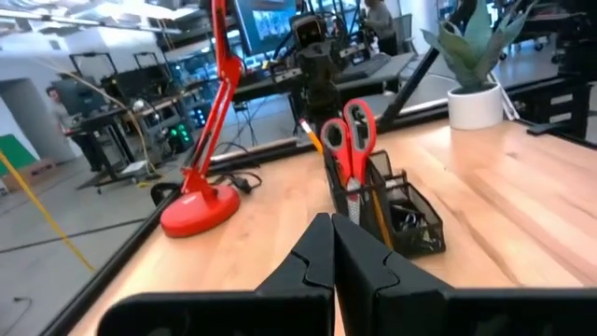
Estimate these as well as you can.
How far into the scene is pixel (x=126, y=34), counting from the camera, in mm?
Roughly 4470 millimeters from the viewpoint.
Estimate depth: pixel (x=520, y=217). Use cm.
It's about 33.7 centimeters away.
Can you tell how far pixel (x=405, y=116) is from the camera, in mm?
About 737 millimeters.
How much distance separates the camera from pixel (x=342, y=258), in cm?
8.5 centimeters from the camera.
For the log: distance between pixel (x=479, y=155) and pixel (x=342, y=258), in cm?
About 50.5 centimeters apart.
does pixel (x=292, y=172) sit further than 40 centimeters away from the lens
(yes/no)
Yes.
